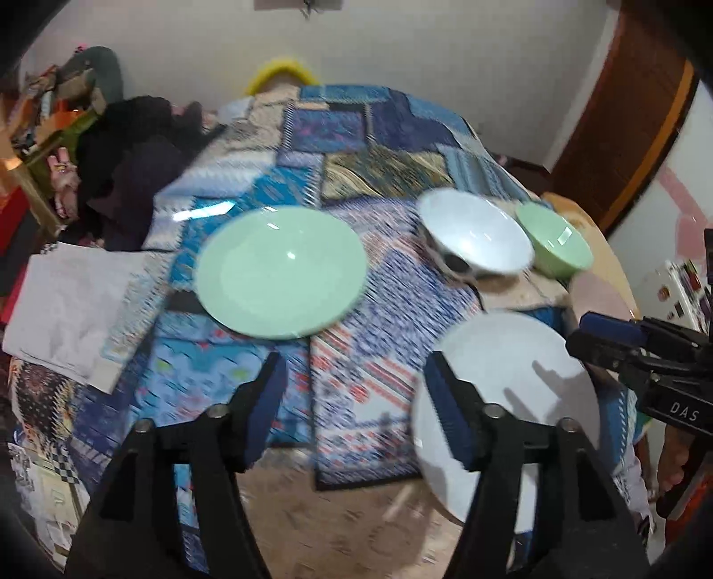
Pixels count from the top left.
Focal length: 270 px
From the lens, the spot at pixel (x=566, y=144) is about 1496 millimeters away.
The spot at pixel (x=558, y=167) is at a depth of 1657 millimeters.
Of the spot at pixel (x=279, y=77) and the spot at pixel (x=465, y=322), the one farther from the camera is the spot at pixel (x=279, y=77).
